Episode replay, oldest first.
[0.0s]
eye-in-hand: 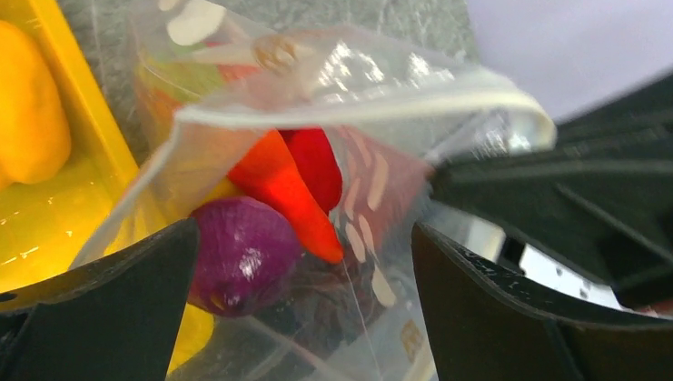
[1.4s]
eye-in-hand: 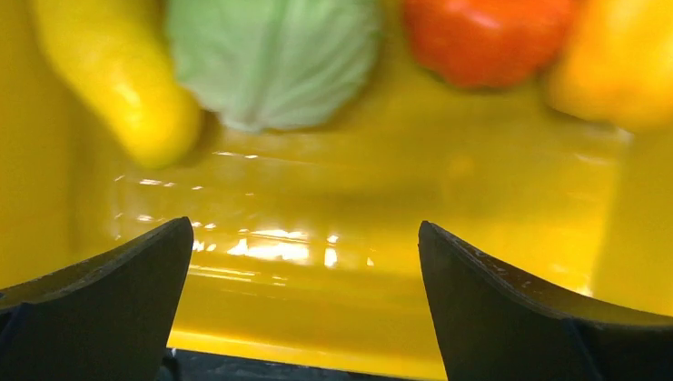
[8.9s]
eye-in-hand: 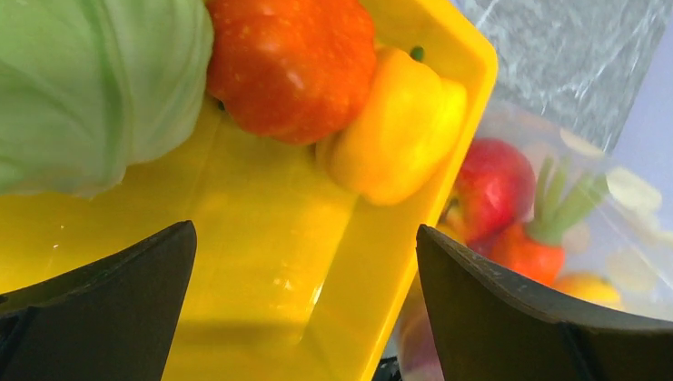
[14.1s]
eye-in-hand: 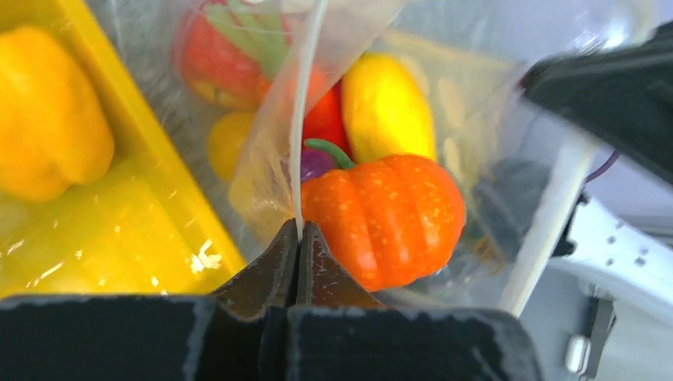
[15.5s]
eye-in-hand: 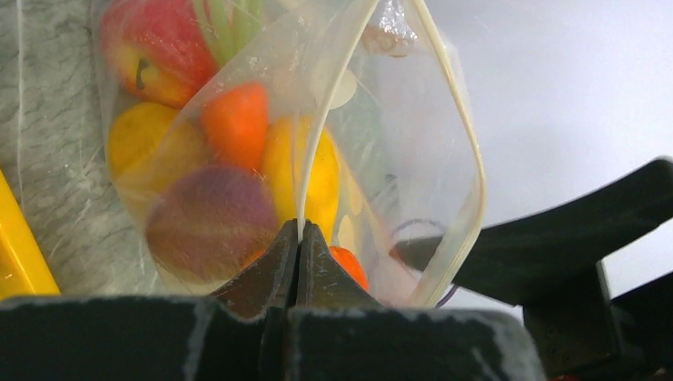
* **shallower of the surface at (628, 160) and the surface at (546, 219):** The surface at (546, 219)
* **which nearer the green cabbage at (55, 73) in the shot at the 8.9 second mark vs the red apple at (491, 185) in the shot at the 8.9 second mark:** The green cabbage
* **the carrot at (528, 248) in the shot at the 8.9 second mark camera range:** 0.261 m
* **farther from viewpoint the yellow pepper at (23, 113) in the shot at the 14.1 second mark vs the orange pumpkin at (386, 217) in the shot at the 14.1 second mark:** The yellow pepper
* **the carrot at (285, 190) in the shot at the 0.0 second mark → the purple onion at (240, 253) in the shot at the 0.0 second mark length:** 0.048 m
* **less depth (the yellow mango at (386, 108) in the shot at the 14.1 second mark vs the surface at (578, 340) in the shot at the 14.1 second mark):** The yellow mango at (386, 108) in the shot at the 14.1 second mark
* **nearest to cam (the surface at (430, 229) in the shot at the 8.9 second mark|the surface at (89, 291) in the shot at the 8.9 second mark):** The surface at (89, 291) in the shot at the 8.9 second mark
